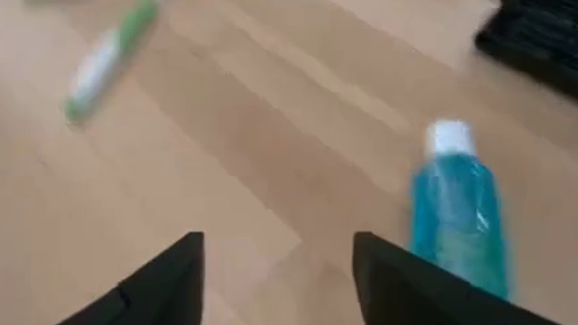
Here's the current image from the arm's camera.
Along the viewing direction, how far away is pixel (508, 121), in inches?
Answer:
9.6
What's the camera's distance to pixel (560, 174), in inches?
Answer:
8.9
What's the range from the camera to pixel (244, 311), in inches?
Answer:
7.5
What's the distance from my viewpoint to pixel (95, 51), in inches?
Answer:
11.4
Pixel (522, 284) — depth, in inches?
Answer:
7.6
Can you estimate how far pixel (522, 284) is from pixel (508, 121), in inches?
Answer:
3.6
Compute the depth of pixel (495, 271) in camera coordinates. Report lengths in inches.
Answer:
7.4
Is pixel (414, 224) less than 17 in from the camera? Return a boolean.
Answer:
true
